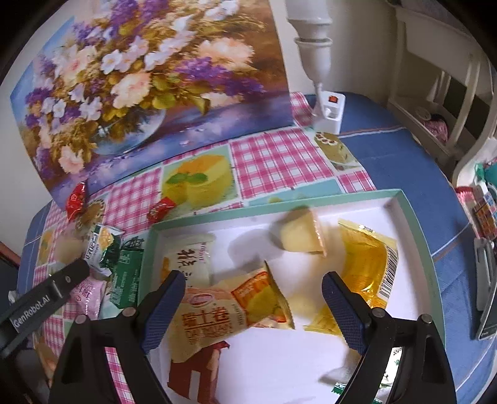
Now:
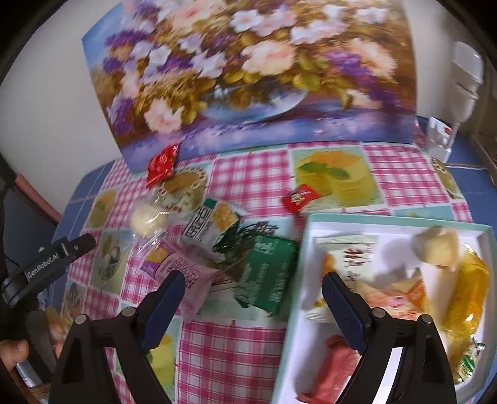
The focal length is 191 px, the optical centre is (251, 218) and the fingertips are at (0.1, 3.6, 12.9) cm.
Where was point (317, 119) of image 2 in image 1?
[181, 131]
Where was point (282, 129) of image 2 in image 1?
[154, 149]
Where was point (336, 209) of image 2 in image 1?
[188, 214]
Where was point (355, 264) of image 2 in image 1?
[187, 264]
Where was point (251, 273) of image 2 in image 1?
[117, 280]
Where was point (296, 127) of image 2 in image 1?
[165, 144]
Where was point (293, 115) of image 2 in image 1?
[161, 134]
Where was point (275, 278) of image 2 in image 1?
[131, 282]
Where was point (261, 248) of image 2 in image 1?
[123, 260]
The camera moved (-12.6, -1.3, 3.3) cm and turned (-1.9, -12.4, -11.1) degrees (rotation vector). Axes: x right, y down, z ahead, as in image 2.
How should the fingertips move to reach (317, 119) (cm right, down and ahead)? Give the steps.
In image 1: (181, 131)
Lens distortion: too large to triangulate
Depth by eye ≈ 25.3 cm
Right of the camera ≈ 10.1 cm
Down from the camera ≈ -15.3 cm
Offset = (right, down, depth) - fingertips = (10.1, -15.3, 25.3) - (0.1, 3.6, 12.9) = (10.0, -18.9, 12.4) cm
Would the fingertips close on that exact spot? no
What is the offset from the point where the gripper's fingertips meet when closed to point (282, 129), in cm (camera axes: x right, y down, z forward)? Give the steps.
In image 1: (154, 149)
Lens distortion: too large to triangulate
Depth by eye ≈ 27.6 cm
Right of the camera ≈ 4.8 cm
Down from the camera ≈ -14.2 cm
Offset = (right, down, depth) - fingertips = (4.8, -14.2, 27.6) - (0.1, 3.6, 12.9) = (4.7, -17.8, 14.7) cm
Would the fingertips close on that exact spot? no
